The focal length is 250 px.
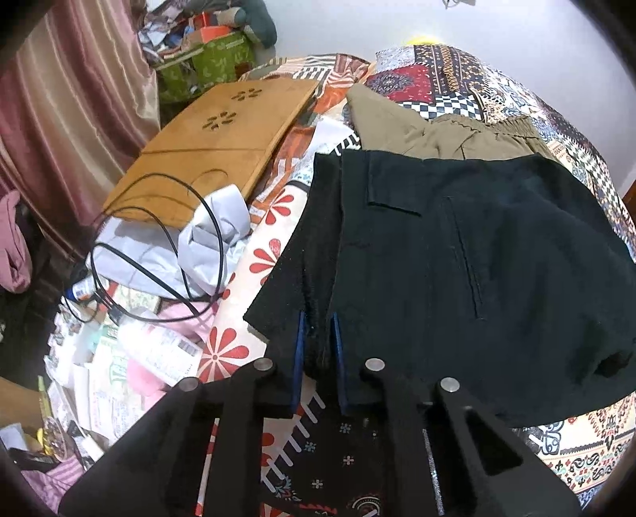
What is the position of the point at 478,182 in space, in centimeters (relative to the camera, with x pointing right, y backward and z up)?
(13.8, -17.3, 6.4)

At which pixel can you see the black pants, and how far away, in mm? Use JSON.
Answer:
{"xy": [457, 259], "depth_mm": 139}

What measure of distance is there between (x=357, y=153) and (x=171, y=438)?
0.208 meters

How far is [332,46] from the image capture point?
40.52 inches

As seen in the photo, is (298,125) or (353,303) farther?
(298,125)

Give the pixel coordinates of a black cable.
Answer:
(167,239)

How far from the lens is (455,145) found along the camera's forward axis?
0.777 ft

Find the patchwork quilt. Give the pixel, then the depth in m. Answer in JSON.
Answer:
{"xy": [457, 84], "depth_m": 0.351}

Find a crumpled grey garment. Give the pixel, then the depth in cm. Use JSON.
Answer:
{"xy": [211, 235], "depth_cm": 26.3}

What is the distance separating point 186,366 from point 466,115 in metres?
0.557

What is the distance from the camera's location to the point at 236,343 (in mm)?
135

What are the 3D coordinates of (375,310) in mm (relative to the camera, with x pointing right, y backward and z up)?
(28, -121, -27)

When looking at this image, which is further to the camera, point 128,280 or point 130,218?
point 128,280

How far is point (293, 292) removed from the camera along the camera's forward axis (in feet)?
0.450

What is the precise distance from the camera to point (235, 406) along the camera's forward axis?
5.5cm

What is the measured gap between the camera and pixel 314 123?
1.750 ft

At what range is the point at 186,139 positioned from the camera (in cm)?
40.4

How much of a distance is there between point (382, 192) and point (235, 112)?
0.450 meters

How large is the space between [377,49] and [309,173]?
4.538 feet

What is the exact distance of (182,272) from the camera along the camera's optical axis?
33.6 centimetres

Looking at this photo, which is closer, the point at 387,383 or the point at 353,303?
the point at 387,383

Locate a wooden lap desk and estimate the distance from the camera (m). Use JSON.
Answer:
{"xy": [215, 143], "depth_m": 0.383}
